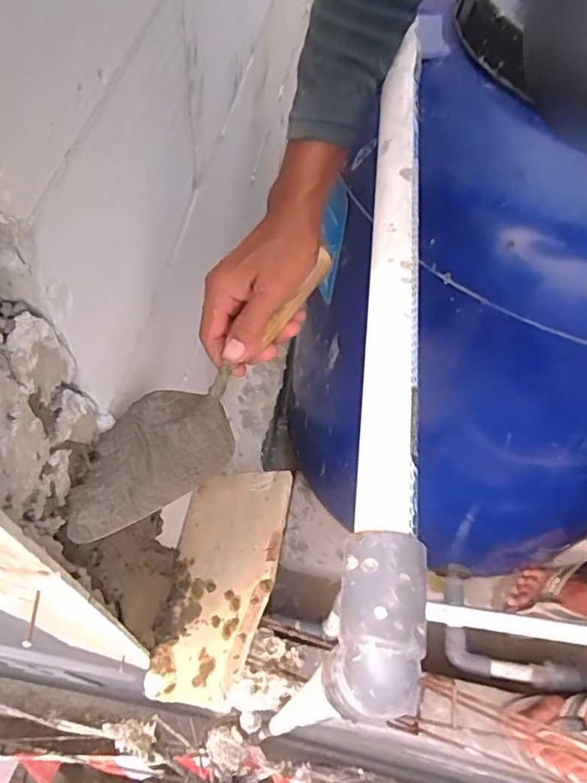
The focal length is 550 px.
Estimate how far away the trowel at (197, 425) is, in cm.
45.6
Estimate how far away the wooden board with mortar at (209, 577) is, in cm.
79.5
